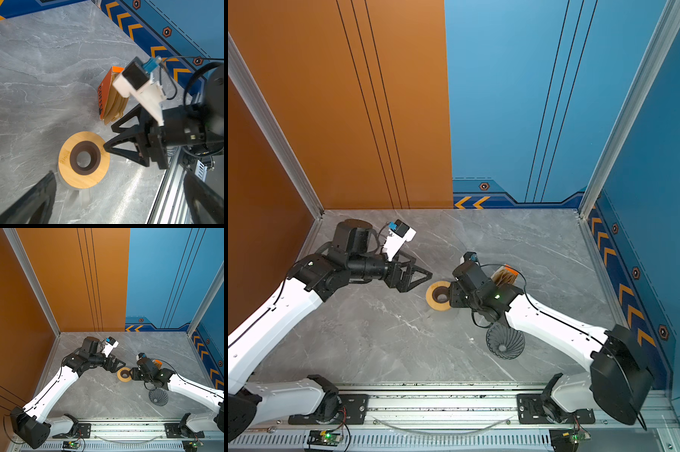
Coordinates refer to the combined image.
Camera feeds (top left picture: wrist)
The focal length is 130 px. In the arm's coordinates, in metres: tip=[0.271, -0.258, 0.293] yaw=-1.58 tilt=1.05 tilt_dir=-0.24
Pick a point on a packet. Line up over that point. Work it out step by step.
Packet: at (112, 97)
Spot straight below the gripper: (80, 186)
Offset right in the image ~ 0.063 m
Offset up in the image ~ 0.214 m
Image right, in the arm's axes = (cos(yaw), sin(yaw)) = (cos(-1.58), sin(-1.58)) = (-0.009, -1.000)
Image up, in the arm's axes = (-sin(yaw), cos(yaw)) = (1.000, -0.009)
Move = offset right * image right + offset up * image up = 0.063 * (-0.009, -1.000) + 0.214 * (1.000, -0.009) = (0.213, -0.065) m
New position = tip + move = (0.271, -0.258) + (0.213, -0.065) = (0.484, -0.323) m
Distance to move = sqrt(0.213**2 + (-0.065)**2) = 0.223 m
Already lined up (within 0.02 m)? 0.223 >= 0.02, so no
